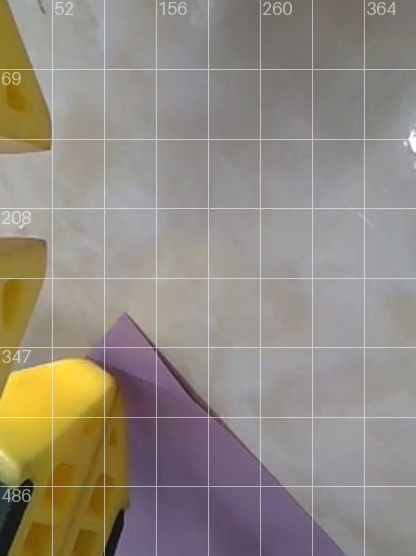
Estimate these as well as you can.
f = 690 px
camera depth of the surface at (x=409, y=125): 94mm.
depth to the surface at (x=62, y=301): 192mm.
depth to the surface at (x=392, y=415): 131mm.
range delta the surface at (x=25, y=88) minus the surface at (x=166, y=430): -112mm.
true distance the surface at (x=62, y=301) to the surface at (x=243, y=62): 104mm.
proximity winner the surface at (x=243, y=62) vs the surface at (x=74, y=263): The surface at (x=243, y=62).
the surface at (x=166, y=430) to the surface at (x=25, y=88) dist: 129mm.
